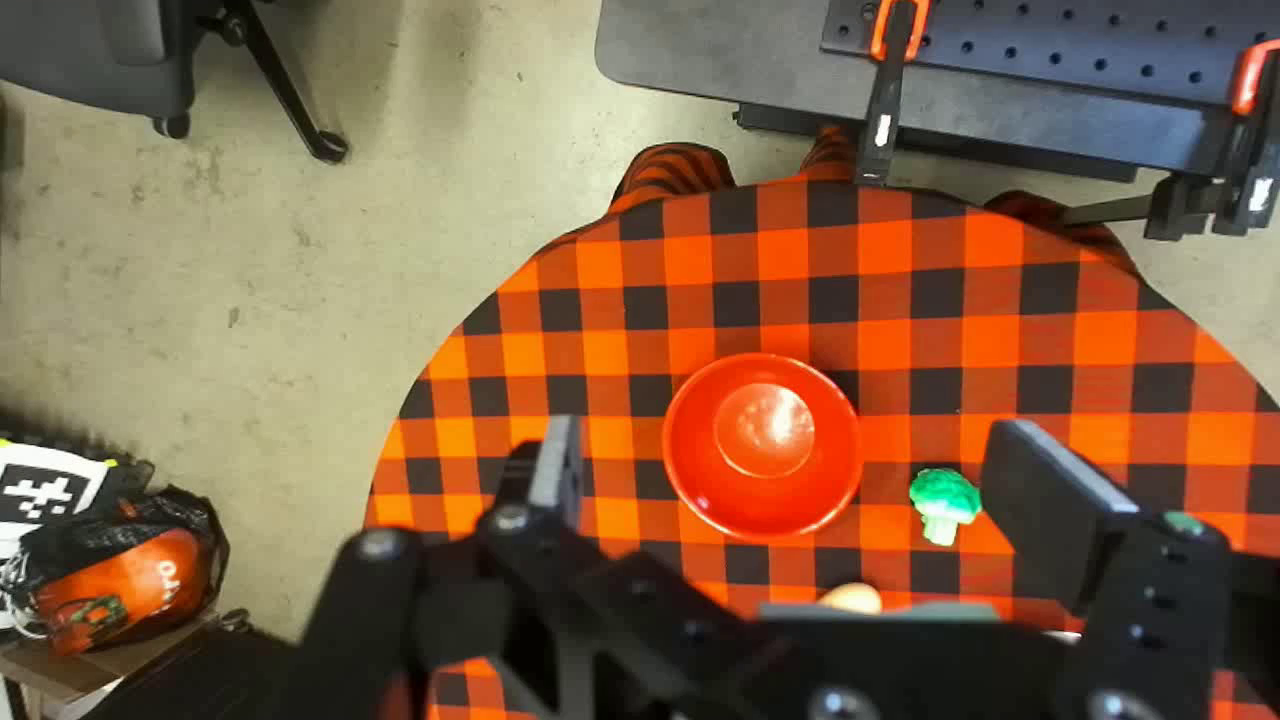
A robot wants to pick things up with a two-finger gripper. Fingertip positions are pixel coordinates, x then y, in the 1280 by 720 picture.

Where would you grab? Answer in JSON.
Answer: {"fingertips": [[758, 468], [758, 552]]}

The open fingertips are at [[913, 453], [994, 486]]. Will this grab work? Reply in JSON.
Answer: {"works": false, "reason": "slips"}

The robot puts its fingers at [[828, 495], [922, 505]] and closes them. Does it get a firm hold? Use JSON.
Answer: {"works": false, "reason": "finger_hits_object"}

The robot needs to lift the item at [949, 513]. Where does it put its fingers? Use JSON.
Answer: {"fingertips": [[900, 505], [976, 504]]}

